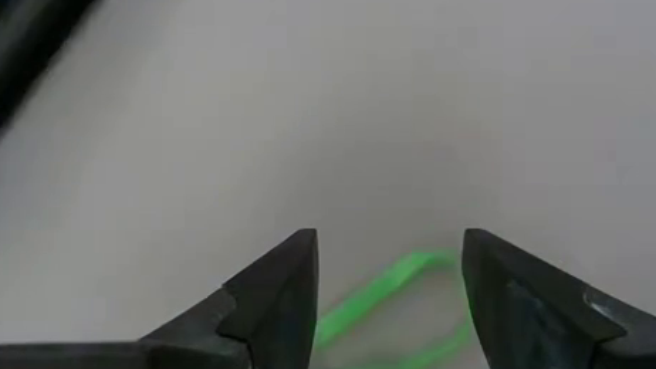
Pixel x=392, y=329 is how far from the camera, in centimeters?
14.5 cm.
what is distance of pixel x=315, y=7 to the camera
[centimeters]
14.5 cm.
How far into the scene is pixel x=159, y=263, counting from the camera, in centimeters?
14.7 cm.
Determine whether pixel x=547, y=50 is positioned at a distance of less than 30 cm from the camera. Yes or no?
Yes.
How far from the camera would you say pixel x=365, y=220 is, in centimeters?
14.6 cm.
